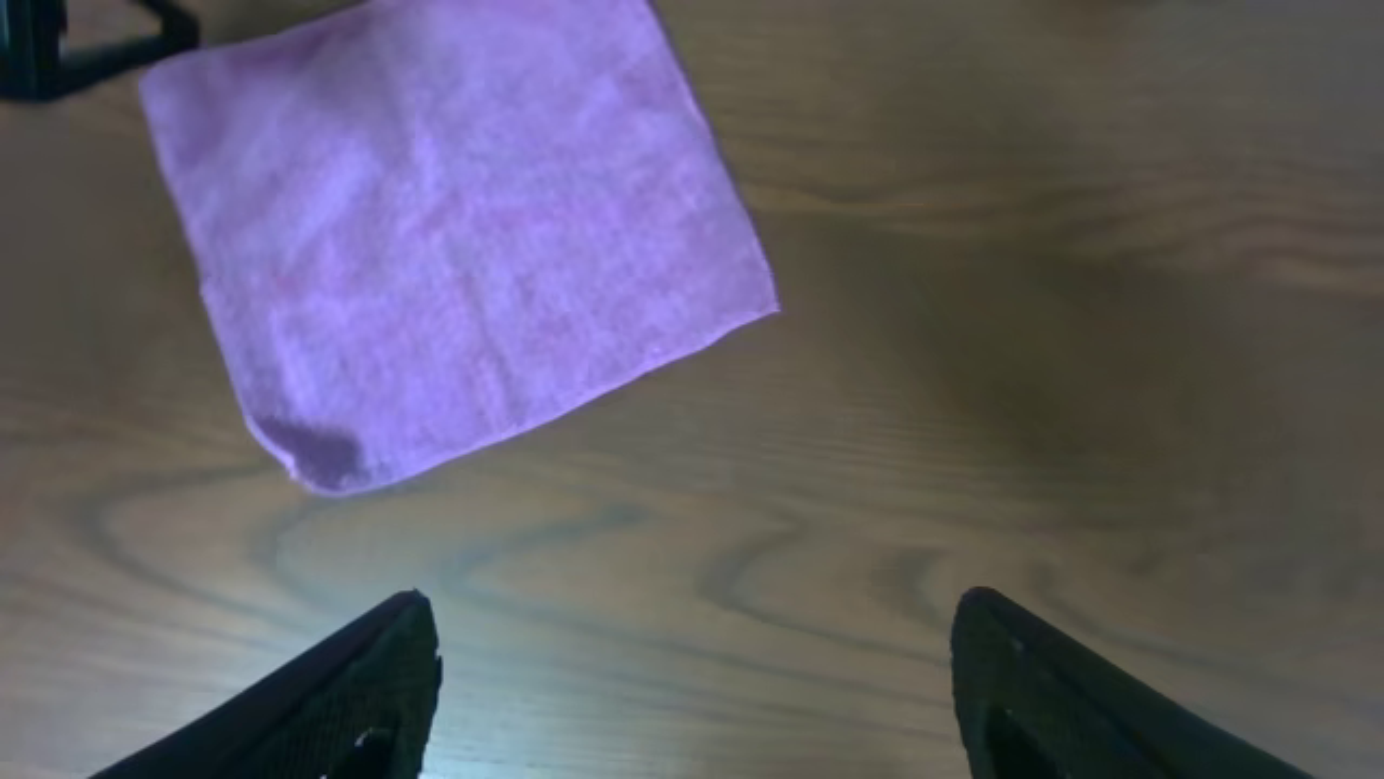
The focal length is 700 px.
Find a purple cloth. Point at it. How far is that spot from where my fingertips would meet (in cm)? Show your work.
Where the fingertips would meet: pixel (684, 644), depth ≈ 9.5 cm
Purple cloth: pixel (468, 223), depth ≈ 40.0 cm
Ahead = object depth − fingertip depth = 40.0 − 9.5 = 30.5 cm
Right of the fingertips ≈ -12.4 cm
Down from the fingertips ≈ -12.8 cm
Straight-line distance = √(ahead² + right² + down²) = √(30.5² + (-12.4)² + (-12.8)²) = 35.3 cm
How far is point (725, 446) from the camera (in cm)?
37.8
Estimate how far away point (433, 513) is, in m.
0.365
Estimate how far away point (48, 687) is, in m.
0.340
